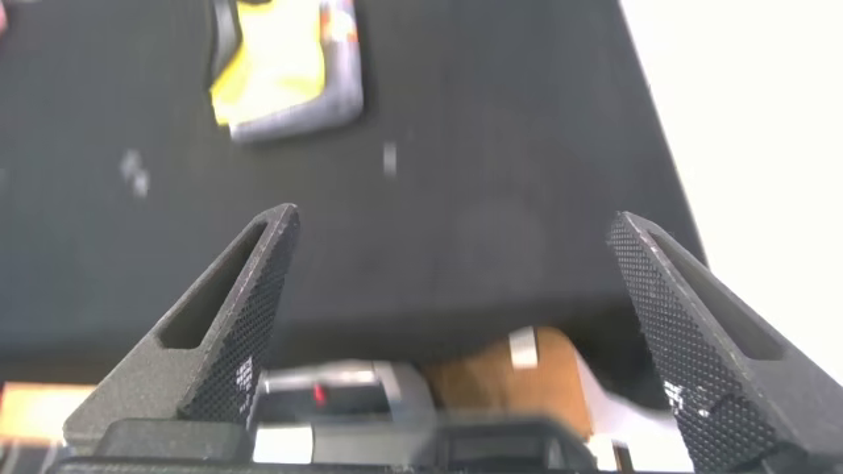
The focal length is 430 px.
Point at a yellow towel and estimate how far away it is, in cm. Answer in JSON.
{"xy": [270, 74], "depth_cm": 45.8}
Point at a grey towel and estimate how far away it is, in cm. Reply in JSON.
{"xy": [316, 115], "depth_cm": 49.1}
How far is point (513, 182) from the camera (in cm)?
44.8
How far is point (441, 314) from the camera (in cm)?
41.0
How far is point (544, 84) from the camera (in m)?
0.49
